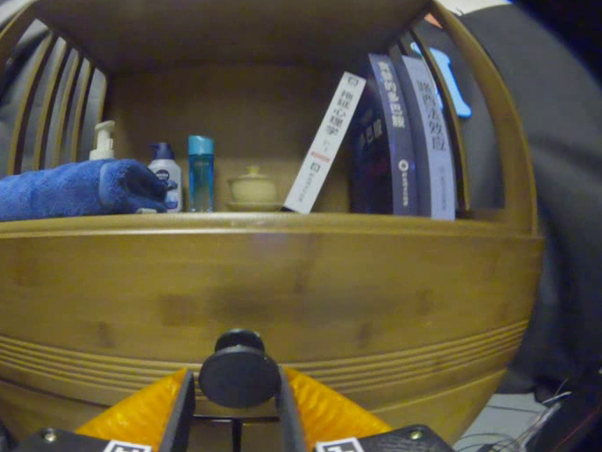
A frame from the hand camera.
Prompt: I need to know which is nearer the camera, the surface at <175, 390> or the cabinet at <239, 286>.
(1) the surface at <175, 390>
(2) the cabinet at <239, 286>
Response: 1

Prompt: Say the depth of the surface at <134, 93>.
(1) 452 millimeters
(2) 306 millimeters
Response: 1

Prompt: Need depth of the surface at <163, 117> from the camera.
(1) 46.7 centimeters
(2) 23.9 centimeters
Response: 1

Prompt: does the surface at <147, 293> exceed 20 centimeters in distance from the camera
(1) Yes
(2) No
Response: 2

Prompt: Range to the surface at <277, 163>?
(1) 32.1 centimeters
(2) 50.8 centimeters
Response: 2

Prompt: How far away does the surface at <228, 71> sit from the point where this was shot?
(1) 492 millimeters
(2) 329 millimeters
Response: 1

